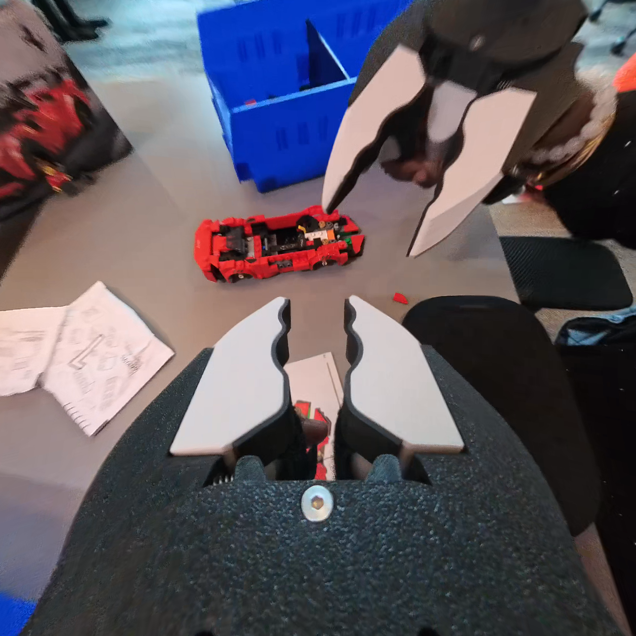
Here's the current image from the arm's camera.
[request] How far from point (x=40, y=167) is point (x=582, y=33)?
(A) 563.8 centimeters
(B) 291.3 centimeters
[reply] (B) 291.3 centimeters
[request] I need to know which is nearer the camera, point (x=458, y=445) or point (x=40, y=167).
(A) point (x=40, y=167)
(B) point (x=458, y=445)
[reply] (B) point (x=458, y=445)
[request] What's the 3D distance point (x=243, y=304) to point (x=27, y=430)?
(A) 21.8 centimeters
(B) 11.5 centimeters
[reply] (A) 21.8 centimeters
[request] How far is point (x=626, y=413) from point (x=533, y=346)?
(A) 19.2 centimeters
(B) 11.4 centimeters
(C) 6.8 centimeters
[reply] (C) 6.8 centimeters
